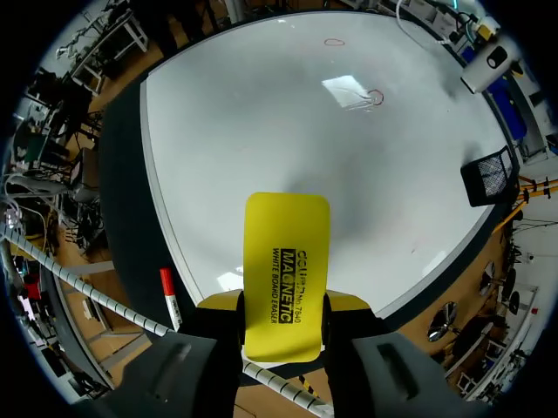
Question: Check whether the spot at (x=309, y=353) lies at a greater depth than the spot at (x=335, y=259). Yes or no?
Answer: no

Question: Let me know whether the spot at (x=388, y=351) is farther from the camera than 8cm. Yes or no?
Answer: no

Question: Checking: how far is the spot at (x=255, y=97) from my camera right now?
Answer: 21.1cm

